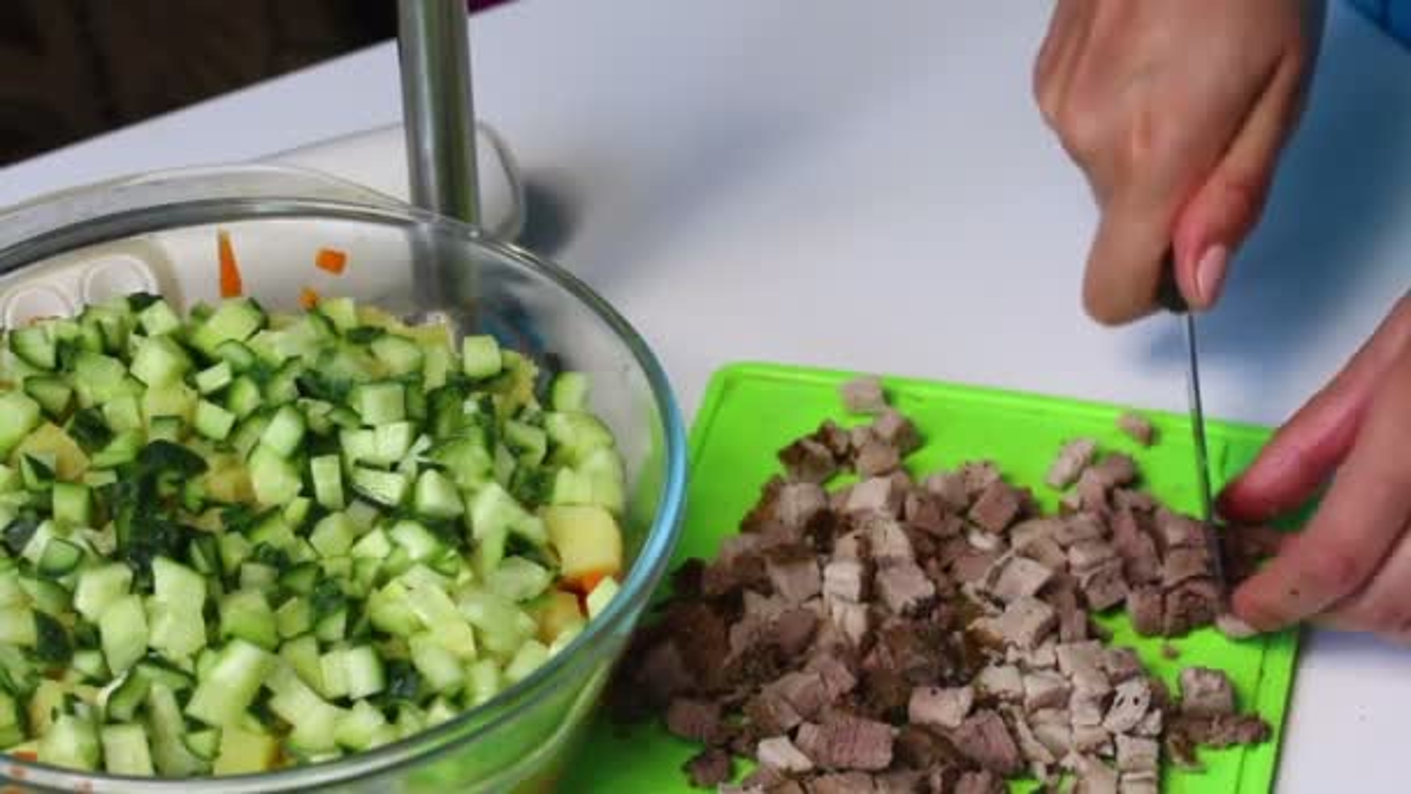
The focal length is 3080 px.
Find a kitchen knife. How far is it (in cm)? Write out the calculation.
Position in the image: (1194, 407)
Edge pixels: (1170, 258), (1221, 597)
Span in the image = sqrt((1221 - 1170)**2 + (597 - 258)**2) = 343 px
Actual span ~ 11.8 cm
Distance from the camera = focal length * actual span / span in the image = 3080 * 11.8 / 343 = 106.0 cm
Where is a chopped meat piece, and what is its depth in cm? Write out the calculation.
Position in the image: (848, 744)
Edge pixels: (797, 739), (889, 746)
Span in the image = sqrt((889 - 797)**2 + (746 - 739)**2) = 92 px
Actual span ~ 2.9 cm
Distance from the camera = focal length * actual span / span in the image = 3080 * 2.9 / 92 = 97.1 cm
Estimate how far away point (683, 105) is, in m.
1.237
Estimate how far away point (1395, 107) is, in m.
1.218
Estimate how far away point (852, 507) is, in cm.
103.8
